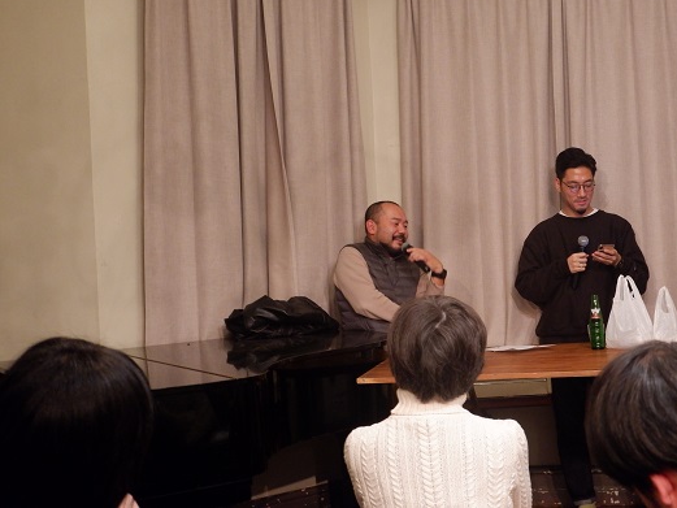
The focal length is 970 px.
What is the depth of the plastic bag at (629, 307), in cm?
420.7
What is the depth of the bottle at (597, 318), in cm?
420.2
